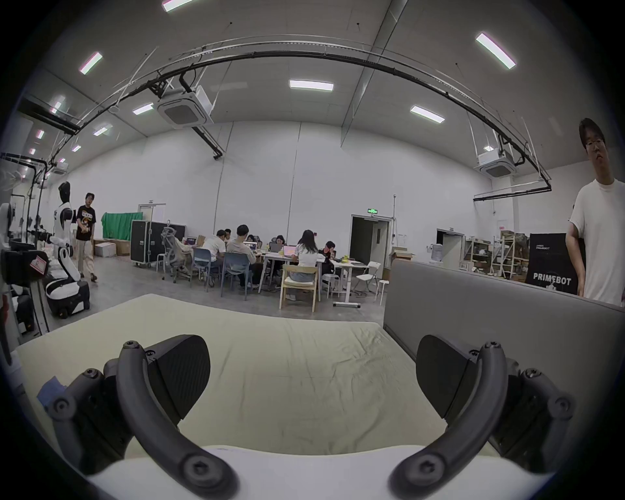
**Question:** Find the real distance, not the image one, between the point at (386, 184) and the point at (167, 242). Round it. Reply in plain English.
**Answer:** The point at (167, 242) lies at a distance from the point at (386, 184) of about 691 centimeters.

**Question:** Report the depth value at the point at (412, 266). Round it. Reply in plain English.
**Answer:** The point at (412, 266) is at a depth of 97 centimeters.

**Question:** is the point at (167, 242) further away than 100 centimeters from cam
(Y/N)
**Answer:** Y

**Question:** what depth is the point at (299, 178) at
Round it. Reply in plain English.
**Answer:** The distance from the camera to the point at (299, 178) is 599 centimeters.

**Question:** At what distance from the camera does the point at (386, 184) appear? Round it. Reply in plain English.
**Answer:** The picture puts the point at (386, 184) at a depth of 622 centimeters.

